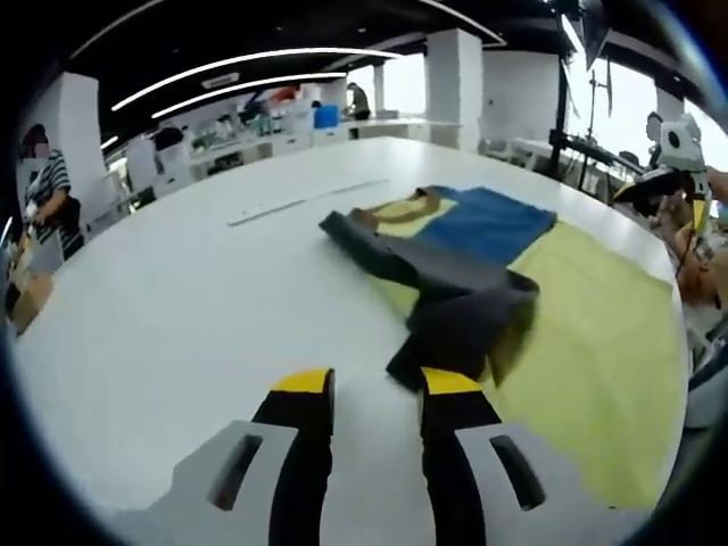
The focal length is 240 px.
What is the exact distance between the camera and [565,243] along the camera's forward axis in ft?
0.789

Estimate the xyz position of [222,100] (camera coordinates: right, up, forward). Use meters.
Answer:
(-3.507, 3.869, 3.713)

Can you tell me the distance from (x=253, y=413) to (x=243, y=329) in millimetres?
70

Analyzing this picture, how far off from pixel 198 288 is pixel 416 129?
3.004 metres

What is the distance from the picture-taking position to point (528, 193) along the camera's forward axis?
15.12 inches

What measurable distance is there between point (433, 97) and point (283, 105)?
334.9cm

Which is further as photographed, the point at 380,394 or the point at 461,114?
the point at 461,114

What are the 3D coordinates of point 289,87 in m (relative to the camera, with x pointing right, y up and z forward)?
(-2.039, 4.354, 4.322)

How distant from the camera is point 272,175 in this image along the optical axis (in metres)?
0.533

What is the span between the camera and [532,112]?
9.003 ft

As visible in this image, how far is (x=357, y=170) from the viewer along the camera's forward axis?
500mm

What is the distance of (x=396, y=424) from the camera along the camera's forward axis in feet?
0.355

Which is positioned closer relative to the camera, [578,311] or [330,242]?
[578,311]

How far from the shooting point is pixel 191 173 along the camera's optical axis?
156.6 cm

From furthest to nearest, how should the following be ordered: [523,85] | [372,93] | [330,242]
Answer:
1. [372,93]
2. [523,85]
3. [330,242]

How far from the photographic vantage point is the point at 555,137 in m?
0.543

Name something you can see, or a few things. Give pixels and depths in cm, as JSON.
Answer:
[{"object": "blue-and-yellow shirt", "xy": [489, 222], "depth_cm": 27.0}]

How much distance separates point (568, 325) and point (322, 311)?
19.9 centimetres
